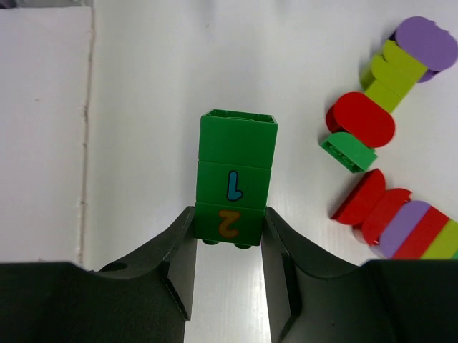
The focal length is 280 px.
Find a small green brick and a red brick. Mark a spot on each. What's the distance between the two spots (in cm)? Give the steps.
Small green brick: pixel (349, 152), depth ≈ 26.5 cm
Red brick: pixel (361, 118), depth ≈ 26.6 cm
Gap in the image plane ≈ 3.5 cm
Depth gap = 26.6 - 26.5 = 0.1 cm
Total distance = √(gap in the image plane² + depth gap²) = √(3.5² + 0.1²) = 3.5 cm
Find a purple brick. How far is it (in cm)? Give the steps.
Position in the image: (427, 42)
Edges: (410, 17), (443, 69)
Size in the image = √((443 - 410)² + (69 - 17)²) = 62 px
Physical size ≈ 5.9 cm
Distance = focal length × physical size / size in the image = 280 × 5.9 / 62 = 26.6 cm
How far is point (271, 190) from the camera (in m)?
0.298
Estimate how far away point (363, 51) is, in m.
0.302
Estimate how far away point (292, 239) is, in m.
0.100
